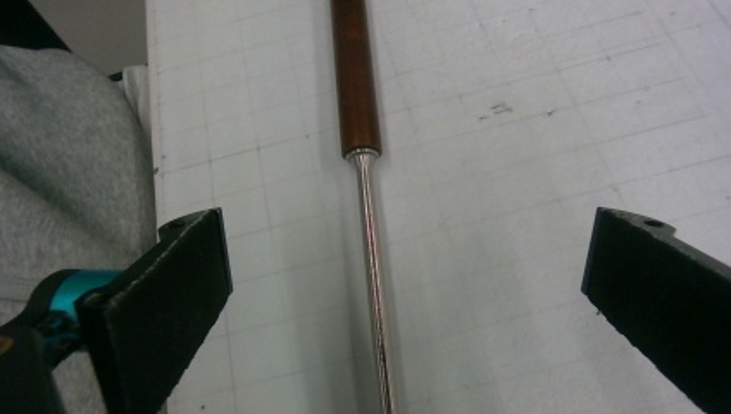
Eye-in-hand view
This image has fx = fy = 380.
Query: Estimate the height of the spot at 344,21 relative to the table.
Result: 0.016 metres
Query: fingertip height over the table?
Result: 0.040 metres
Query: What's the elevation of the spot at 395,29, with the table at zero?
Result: 0.000 metres
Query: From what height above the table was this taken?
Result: 0.148 metres
